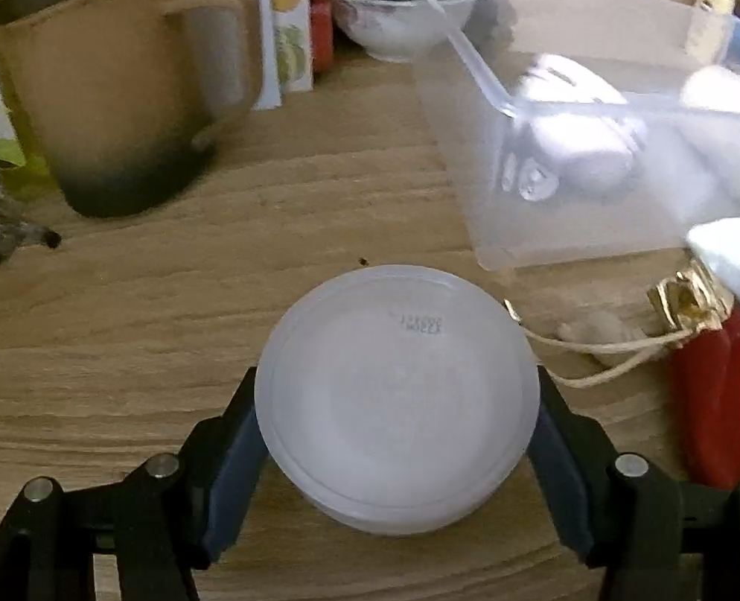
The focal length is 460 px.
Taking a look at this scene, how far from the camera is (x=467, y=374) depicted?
0.098 metres

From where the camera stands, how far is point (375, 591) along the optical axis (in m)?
0.104

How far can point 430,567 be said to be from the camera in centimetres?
10.8

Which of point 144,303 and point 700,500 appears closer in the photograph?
point 700,500

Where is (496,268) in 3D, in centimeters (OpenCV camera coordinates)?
(4.8, -1.2, 16.9)

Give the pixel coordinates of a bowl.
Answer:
(400,16)

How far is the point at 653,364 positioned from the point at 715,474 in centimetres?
5.1

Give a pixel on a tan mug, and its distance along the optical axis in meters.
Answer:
[117,91], 0.142 meters

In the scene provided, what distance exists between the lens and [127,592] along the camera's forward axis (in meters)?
0.049

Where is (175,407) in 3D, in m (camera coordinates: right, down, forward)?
(-0.063, 0.036, 0.137)

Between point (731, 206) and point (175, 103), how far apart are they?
245 mm

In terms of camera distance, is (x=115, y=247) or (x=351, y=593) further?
(x=115, y=247)

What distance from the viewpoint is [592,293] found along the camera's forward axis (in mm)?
162

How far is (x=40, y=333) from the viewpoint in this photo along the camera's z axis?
152mm

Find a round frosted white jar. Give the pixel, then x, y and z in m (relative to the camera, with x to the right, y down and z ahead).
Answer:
(396, 392), at (0.005, 0.020, 0.096)

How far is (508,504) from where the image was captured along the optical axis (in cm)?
11.8

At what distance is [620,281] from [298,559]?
6.03 inches

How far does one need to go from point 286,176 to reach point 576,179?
130 millimetres

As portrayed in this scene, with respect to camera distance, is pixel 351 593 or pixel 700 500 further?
pixel 351 593

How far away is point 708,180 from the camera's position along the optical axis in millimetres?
137
